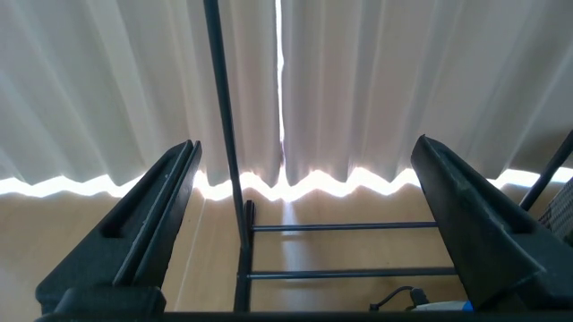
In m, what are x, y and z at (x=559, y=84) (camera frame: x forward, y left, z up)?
(0.809, -0.783, 0.211)

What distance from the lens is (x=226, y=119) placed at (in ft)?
1.904

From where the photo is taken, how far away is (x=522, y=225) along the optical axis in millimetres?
132

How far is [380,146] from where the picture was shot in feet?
3.156

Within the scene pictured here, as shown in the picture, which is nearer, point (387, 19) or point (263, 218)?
point (387, 19)

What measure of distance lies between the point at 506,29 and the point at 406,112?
0.308 meters

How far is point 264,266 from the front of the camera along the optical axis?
2.671ft

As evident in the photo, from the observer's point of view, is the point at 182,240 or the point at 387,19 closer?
the point at 387,19

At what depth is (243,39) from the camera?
772mm

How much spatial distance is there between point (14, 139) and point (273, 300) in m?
1.000

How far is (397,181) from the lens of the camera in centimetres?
103.1

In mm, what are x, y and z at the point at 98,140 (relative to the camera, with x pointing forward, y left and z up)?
(956, 606, 62)

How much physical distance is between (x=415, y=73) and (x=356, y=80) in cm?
16.4

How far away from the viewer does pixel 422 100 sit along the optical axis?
85.3 cm

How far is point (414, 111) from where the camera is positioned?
0.871 m

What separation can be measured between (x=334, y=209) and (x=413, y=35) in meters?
0.567

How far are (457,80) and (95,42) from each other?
1.010m

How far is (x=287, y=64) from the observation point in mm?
797

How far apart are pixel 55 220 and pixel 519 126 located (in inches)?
59.47

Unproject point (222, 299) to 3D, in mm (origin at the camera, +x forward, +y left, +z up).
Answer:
(742, 154, -361)

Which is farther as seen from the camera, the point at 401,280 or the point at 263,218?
the point at 263,218
